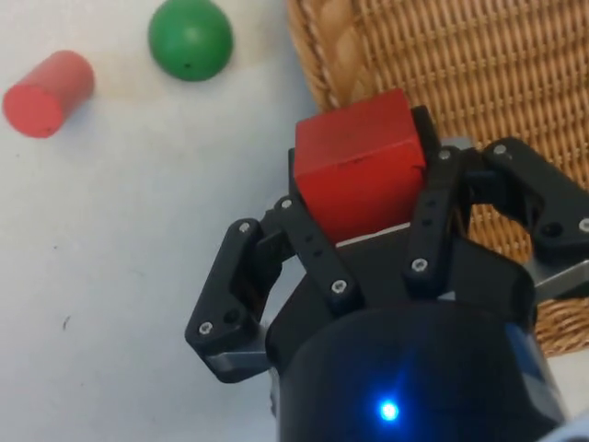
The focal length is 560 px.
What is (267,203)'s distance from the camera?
1.248 ft

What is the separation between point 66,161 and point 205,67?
130 millimetres

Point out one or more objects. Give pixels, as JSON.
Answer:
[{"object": "cube", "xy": [360, 172]}]

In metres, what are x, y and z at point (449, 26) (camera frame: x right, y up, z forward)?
(0.084, 0.112, 0.308)

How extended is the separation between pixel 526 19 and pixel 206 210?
0.226 m

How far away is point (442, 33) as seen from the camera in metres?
0.310

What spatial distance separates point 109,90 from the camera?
1.107 feet

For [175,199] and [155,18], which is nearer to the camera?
[155,18]

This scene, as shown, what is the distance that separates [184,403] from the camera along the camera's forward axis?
1.615 ft

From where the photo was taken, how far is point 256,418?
19.81 inches

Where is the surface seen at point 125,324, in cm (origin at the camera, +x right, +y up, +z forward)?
(-13.4, -7.3, 44.1)

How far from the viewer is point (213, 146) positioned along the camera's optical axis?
357 millimetres

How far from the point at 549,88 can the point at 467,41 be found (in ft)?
0.197

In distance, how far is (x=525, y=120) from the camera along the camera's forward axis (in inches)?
13.36

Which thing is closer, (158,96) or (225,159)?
(158,96)

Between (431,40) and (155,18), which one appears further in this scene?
(431,40)

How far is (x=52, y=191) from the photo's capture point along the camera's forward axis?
1.229 feet

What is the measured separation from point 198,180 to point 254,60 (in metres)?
0.088
